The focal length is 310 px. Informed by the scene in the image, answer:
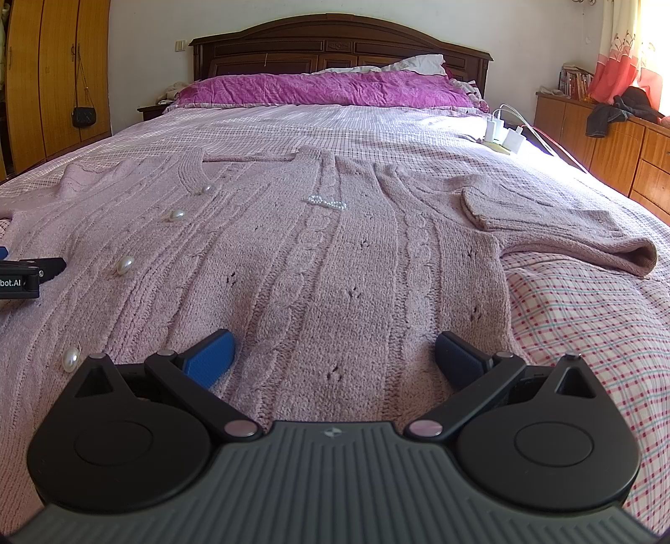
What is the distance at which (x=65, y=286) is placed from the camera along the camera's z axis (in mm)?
143

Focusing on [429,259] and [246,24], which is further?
[246,24]

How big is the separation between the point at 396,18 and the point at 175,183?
2139mm

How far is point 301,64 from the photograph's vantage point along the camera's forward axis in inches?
69.01

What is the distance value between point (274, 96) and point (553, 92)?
2032mm

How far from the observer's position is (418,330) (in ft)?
0.462

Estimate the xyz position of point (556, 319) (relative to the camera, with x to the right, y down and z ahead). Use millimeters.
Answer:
(120, 31, 137)

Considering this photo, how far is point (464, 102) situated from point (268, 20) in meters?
1.428

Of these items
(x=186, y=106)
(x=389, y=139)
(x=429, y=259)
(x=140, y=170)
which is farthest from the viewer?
(x=186, y=106)

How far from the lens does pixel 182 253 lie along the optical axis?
0.580 feet

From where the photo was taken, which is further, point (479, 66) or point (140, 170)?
point (479, 66)

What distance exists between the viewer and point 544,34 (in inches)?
59.40

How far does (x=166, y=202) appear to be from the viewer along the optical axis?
256 mm

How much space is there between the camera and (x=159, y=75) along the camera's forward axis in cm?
184.0

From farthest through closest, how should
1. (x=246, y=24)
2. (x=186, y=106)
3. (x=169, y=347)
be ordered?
(x=246, y=24) → (x=186, y=106) → (x=169, y=347)

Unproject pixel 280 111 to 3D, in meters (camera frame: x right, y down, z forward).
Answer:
(-0.197, -0.555, 1.052)

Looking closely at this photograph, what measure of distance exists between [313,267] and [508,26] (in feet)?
8.395

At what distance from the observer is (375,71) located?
1.573 metres

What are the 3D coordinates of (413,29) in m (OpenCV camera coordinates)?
(0.536, -1.577, 1.641)

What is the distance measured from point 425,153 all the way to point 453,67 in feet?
6.101

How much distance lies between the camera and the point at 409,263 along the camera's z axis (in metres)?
0.187

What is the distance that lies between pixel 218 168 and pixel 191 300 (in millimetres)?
256

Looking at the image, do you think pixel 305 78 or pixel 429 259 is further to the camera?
pixel 305 78
